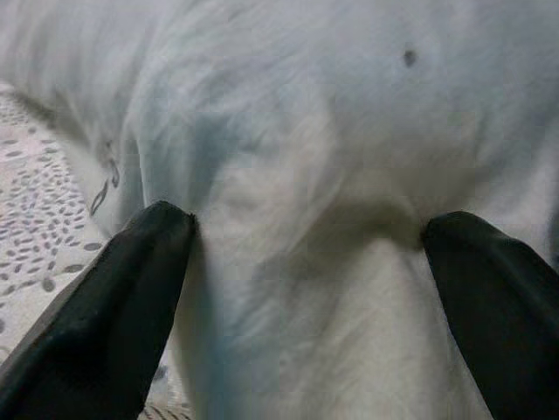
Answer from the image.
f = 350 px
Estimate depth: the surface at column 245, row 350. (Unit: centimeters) The surface at column 245, row 350 sits about 8.3cm away.
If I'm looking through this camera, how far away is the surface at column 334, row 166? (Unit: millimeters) The depth is 82mm.
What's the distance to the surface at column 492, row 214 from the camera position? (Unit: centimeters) Close to 9.9cm.
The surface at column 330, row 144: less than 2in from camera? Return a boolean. False
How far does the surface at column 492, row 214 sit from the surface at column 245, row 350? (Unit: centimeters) I'd say 7.6cm.
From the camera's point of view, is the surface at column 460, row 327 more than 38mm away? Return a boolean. True
